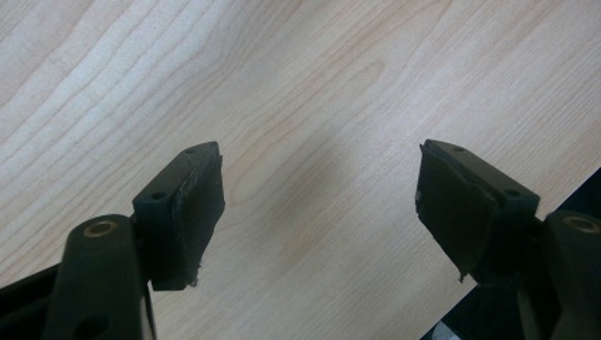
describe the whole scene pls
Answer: A pale wood-grain surface fills most of the view, with nothing lying on it between the open black gripper fingers at left and right. The surface's edge cuts diagonally across the lower right corner, with a dark area beyond it and a small light patch near the bottom.
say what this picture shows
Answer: A wrist camera view of two black gripper fingers held open over a bare stretch of light wood-grain surface.
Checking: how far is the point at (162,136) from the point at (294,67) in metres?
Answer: Approx. 0.074 m
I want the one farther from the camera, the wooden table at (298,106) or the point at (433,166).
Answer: The wooden table at (298,106)
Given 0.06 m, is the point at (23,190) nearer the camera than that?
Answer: No
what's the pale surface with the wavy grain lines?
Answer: a light wood-grain tabletop
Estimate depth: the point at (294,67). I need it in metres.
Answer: Approx. 0.153 m
